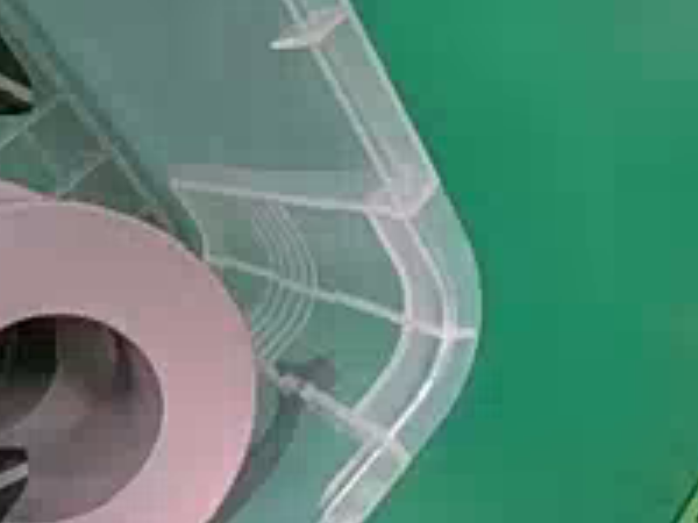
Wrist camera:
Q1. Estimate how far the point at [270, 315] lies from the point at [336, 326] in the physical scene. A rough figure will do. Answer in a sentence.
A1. distance from the point at [336, 326] to the point at [270, 315] is roughly 3 centimeters

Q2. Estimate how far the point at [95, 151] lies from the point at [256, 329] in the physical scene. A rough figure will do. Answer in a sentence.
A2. distance from the point at [256, 329] to the point at [95, 151] is roughly 9 centimeters

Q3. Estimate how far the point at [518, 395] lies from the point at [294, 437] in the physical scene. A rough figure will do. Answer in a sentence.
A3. distance from the point at [294, 437] to the point at [518, 395] is roughly 27 centimeters

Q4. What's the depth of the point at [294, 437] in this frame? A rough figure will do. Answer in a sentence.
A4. The point at [294, 437] is at a depth of 22 centimeters.

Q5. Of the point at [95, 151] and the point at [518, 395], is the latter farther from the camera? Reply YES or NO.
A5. YES

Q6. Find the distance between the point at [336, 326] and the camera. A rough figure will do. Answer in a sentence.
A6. The camera is separated from the point at [336, 326] by 23 centimeters.

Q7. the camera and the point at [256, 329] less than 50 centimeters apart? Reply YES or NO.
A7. YES

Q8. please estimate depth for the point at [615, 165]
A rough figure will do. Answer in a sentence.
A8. The point at [615, 165] sits 48 centimeters from the camera.

